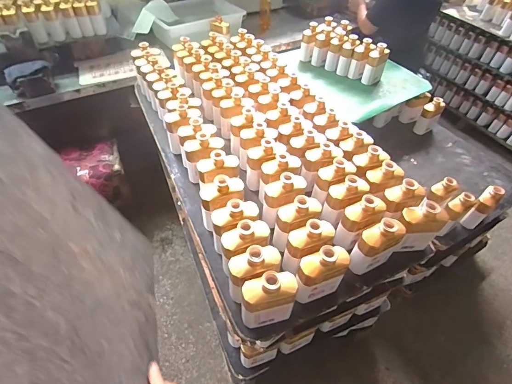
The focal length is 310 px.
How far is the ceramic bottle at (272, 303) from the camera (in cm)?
67.3
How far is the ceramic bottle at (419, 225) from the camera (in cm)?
83.1
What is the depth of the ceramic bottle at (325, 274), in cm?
71.6
